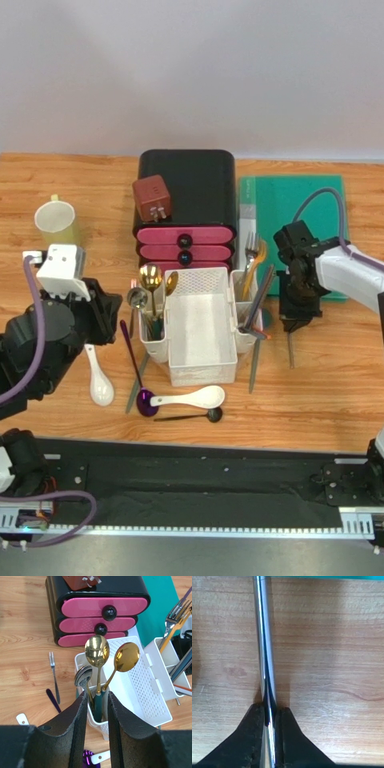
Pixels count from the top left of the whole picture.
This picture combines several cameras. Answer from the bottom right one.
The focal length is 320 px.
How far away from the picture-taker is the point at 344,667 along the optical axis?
0.134m

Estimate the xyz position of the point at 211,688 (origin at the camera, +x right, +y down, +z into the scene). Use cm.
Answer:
(-3.4, 0.8, 14.3)

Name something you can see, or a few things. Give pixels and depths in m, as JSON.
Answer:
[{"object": "thin silver chopstick", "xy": [261, 637], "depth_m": 0.125}]

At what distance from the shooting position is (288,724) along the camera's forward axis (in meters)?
0.114

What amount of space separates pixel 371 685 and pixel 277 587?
0.060 meters

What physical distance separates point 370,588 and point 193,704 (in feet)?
0.307

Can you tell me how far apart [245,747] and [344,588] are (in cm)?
6.3

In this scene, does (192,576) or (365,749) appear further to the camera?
(365,749)

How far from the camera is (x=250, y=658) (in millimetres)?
132

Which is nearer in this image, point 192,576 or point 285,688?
point 192,576

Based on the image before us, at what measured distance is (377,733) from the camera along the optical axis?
158mm

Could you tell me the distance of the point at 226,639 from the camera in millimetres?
126

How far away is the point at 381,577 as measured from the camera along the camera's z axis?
0.092m

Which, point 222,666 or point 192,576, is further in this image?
point 222,666

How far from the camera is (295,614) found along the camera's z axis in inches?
4.67

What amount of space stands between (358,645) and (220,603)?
0.181 feet

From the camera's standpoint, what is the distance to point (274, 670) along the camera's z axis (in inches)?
5.32

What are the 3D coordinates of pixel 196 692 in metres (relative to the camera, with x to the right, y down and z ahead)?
(-0.042, 0.010, 0.144)
